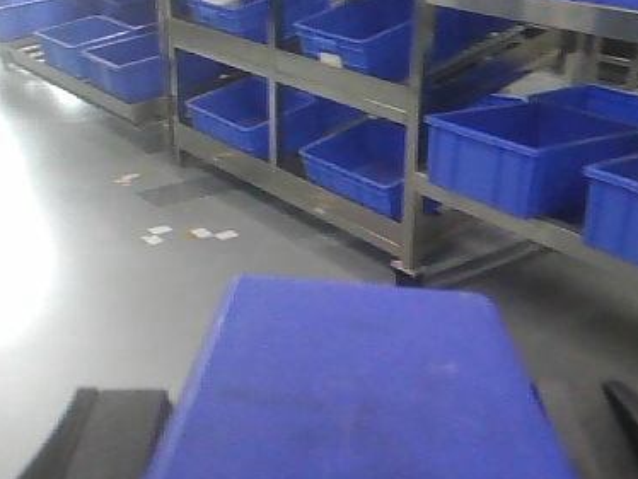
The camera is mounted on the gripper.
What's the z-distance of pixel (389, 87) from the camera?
approx. 2205 mm
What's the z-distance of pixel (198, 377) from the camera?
approx. 98 mm
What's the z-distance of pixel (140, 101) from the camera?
approx. 3300 mm
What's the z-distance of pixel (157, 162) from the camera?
approx. 3321 mm
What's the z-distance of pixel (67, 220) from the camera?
approx. 2797 mm
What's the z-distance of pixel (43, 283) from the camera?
approx. 2392 mm
